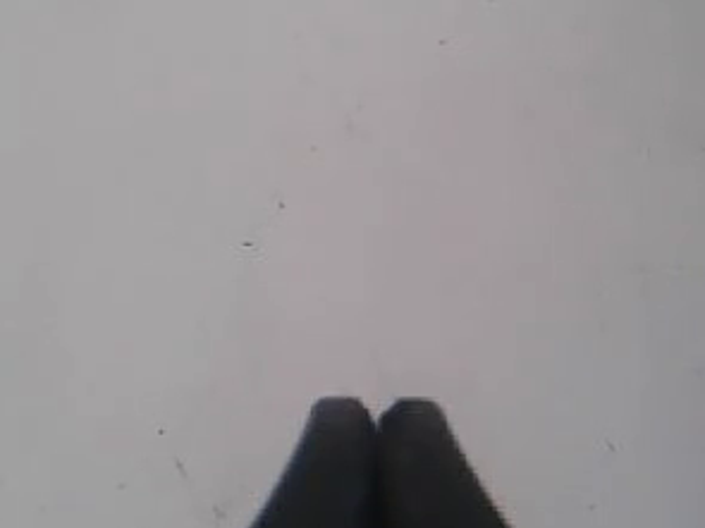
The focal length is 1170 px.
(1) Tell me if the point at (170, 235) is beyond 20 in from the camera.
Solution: No
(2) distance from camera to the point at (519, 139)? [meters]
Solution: 0.353 m
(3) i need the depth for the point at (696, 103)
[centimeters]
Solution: 34.3 cm
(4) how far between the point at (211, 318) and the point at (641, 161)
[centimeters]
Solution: 13.0 cm
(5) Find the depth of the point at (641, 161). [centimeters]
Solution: 33.3 cm
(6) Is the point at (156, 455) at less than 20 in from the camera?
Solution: Yes
